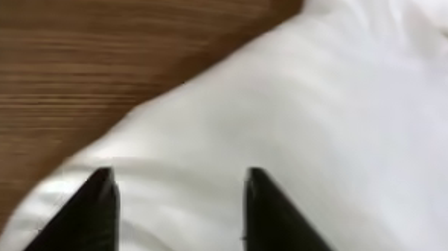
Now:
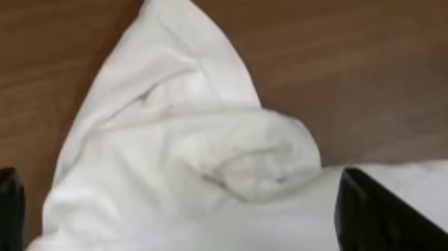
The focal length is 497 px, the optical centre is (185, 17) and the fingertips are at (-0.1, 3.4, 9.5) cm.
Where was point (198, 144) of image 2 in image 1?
[434, 2]
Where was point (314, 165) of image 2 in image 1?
out of view
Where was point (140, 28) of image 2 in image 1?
out of view
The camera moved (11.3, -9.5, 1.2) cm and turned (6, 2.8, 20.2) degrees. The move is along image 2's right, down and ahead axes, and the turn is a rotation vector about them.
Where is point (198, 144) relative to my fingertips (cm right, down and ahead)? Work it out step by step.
Same point in image 1: (434, 2)
Lens distortion: small
Without the rotation = (434, 2) rotated by (-6, -2.8, -20.2) degrees = (392, -26)
Disparity in x = 392 - 198 = 194 px
Pixels from centre = 392 - 185 = 207 px
Depth = (focal length * move right - pixels from centre * move ahead) / disparity = (497 * 11.3 - 207 * 1.2) / 194 = (5616.1 - 248.4) / 194 = 5367.7 / 194 = 27.7 cm
Right of the camera = (x - centre x) * depth / focal length = (198 - 185) * 27.7 / 497 = 0.7 cm
Down from the camera = (y - centre y) * depth / focal length = (144 - 17) * 27.7 / 497 = 7.1 cm
Offset = (right, down, depth) - fingertips = (0.7, 7.1, 27.7) - (-0.1, 3.4, 9.5) = (0.8, 3.7, 18.2) cm
Would closing now pinch that exact spot? no
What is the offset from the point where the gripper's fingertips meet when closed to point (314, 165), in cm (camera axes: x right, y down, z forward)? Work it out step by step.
Same point in image 1: out of view, so can't triangulate
Estimated depth ≈ 28.6 cm
Right of the camera = (x - centre x) * depth / focal length = (314 - 185) * 28.6 / 497 = 7.4 cm
Down from the camera = (y - centre y) * depth / focal length = (165 - 17) * 28.6 / 497 = 8.5 cm
Offset = (right, down, depth) - fingertips = (7.4, 8.5, 28.6) - (-0.1, 3.4, 9.5) = (7.5, 5.1, 19.1) cm
Would closing now pinch that exact spot? no
